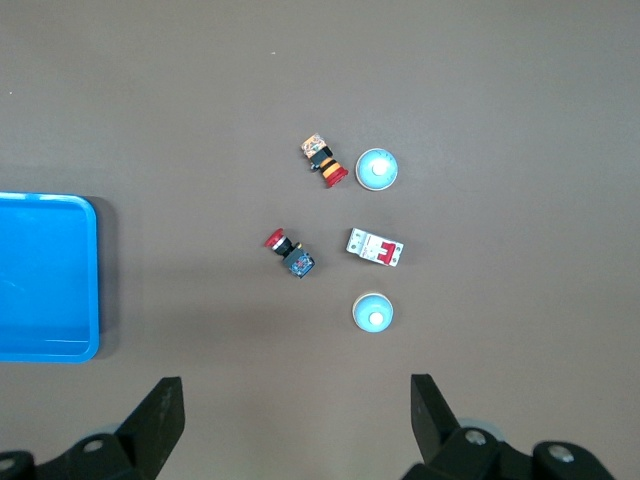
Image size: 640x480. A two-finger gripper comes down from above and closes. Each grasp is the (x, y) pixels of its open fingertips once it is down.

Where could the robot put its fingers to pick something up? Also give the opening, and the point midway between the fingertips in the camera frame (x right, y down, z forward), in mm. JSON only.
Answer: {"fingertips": [[349, 321], [395, 299]], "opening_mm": 81, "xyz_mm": [80, 110, 620]}

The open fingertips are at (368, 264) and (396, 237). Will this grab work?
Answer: Yes

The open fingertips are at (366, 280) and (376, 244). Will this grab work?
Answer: No

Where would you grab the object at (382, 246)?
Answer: [[369, 265], [381, 229]]

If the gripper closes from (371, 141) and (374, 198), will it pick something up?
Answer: Yes

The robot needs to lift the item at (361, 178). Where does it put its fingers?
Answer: [[363, 146], [385, 194]]

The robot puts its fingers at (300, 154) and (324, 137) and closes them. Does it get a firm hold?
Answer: Yes

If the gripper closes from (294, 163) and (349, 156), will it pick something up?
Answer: Yes

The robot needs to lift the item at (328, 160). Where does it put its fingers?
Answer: [[307, 173], [337, 150]]

